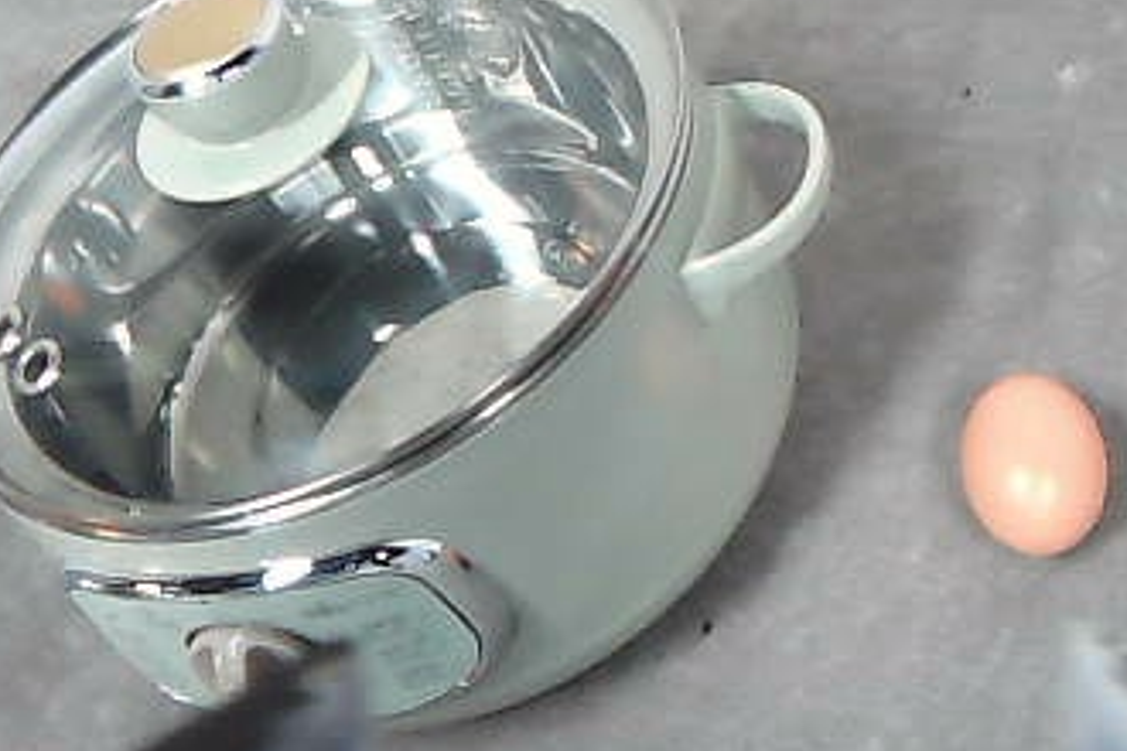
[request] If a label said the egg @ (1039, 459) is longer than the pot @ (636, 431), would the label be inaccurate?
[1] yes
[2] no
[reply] [1] yes
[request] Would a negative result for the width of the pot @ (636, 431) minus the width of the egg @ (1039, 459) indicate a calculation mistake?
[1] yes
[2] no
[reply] [1] yes
